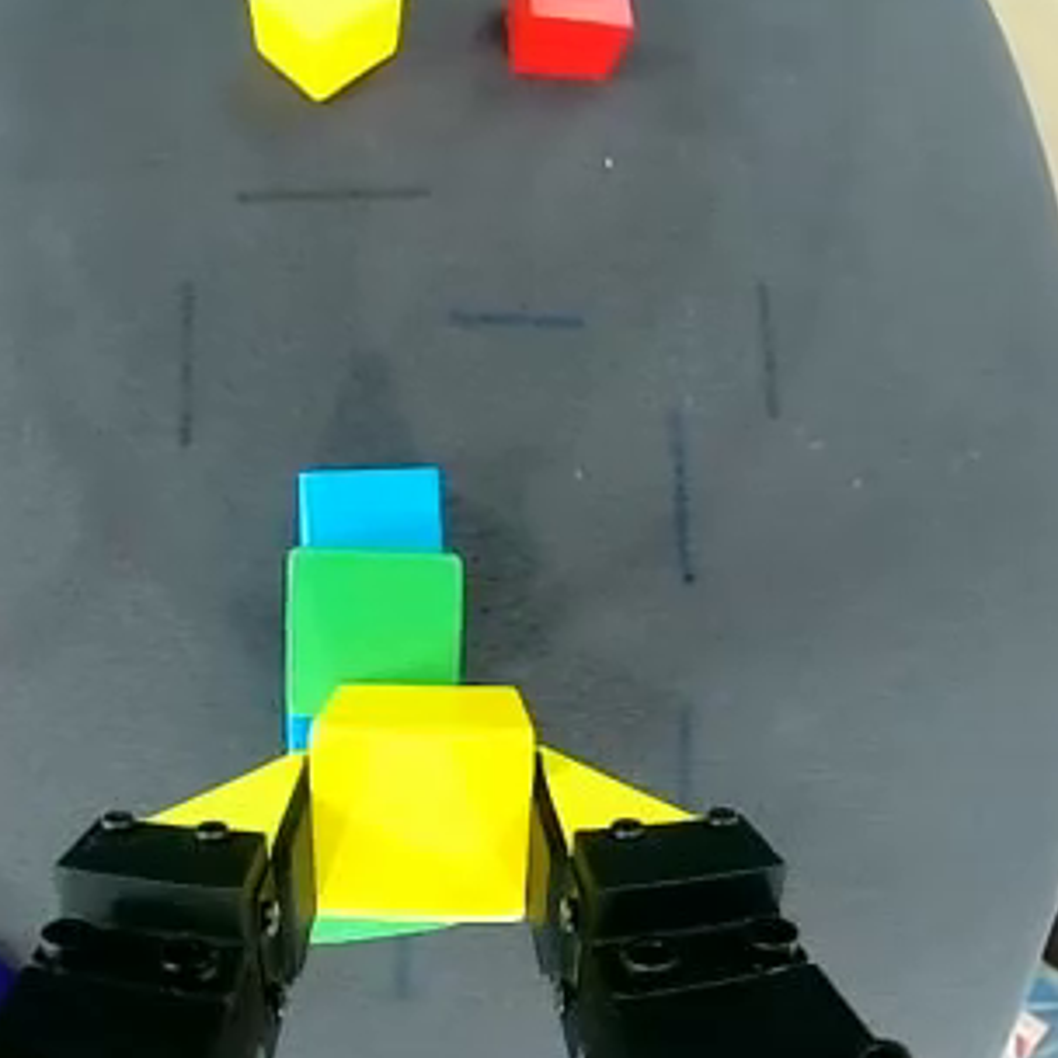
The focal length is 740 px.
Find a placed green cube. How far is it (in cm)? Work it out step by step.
Position in the image: (367, 614)
Edges: (287, 633), (461, 633)
Size in pixels = 461 − 287 = 174 px
Physical size ≈ 3.0 cm
Depth = focal length × physical size ÷ size in pixels = 740 × 3.0 ÷ 174 = 12.8 cm
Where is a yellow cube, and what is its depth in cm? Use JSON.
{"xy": [328, 12], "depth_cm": 15.8}
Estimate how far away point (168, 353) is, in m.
0.178
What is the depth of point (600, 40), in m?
0.177
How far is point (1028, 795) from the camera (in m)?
0.201
